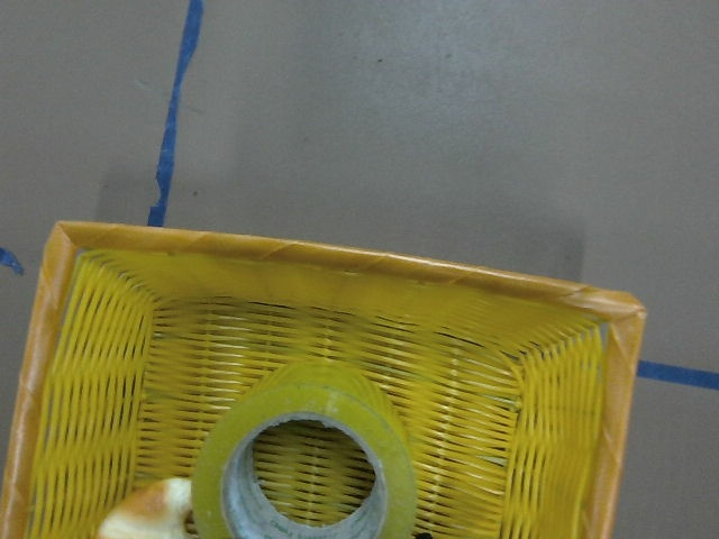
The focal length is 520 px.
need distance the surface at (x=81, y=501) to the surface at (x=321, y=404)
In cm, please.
Around 14.0 cm.
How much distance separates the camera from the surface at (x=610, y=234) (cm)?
Around 31.2 cm.
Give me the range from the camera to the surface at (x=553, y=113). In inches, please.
Around 12.3 in.
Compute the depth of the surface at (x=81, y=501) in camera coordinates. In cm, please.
Around 27.1 cm.
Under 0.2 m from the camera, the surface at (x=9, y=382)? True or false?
False.
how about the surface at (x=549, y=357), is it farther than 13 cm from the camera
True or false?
True.
